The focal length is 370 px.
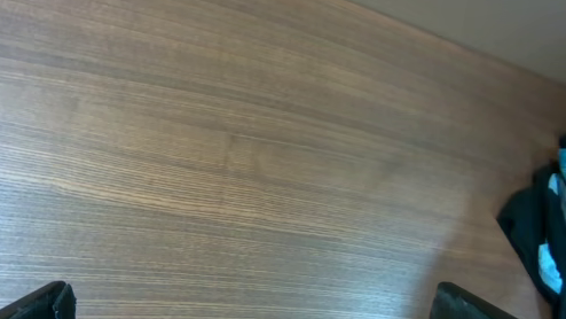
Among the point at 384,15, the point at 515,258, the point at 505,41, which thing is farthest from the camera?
the point at 505,41

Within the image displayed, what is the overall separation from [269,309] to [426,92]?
41.6 cm

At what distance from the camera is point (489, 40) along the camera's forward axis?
682 mm

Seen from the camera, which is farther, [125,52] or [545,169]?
[545,169]

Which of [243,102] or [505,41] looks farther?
[505,41]

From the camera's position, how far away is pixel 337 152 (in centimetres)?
48.2

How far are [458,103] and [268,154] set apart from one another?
363mm

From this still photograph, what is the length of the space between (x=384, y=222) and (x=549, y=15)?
453 mm

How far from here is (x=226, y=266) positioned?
36.9cm

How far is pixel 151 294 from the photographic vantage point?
33.0 centimetres

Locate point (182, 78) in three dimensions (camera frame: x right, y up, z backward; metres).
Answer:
(-0.116, 0.093, -0.425)

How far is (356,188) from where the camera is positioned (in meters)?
0.475

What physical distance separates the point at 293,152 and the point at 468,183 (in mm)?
285

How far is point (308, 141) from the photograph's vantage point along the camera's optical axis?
46.9 centimetres

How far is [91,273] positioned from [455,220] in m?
0.460

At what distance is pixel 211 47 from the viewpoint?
1.497ft

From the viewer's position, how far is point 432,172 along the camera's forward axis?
0.543 metres

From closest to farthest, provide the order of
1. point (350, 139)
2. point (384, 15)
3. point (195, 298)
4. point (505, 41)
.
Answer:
point (195, 298) → point (350, 139) → point (384, 15) → point (505, 41)

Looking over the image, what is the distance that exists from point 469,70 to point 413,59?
0.412 feet

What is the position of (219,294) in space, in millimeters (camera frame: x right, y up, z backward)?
(-63, -132, -356)

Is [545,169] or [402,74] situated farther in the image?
[545,169]

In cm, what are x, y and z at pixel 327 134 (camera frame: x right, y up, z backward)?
(5.5, 3.1, -48.6)

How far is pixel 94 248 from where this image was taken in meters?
0.323
